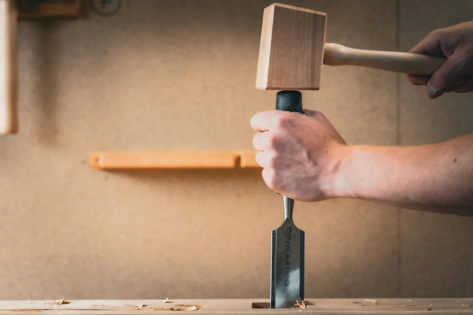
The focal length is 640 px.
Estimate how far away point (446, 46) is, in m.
0.808
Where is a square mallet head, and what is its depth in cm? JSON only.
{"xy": [291, 48], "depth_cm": 74.5}
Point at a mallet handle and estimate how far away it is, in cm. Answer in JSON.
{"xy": [381, 59], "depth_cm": 78.0}
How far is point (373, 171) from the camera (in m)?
0.714
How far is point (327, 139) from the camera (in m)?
0.762
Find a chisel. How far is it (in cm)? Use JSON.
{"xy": [287, 237], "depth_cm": 80.4}
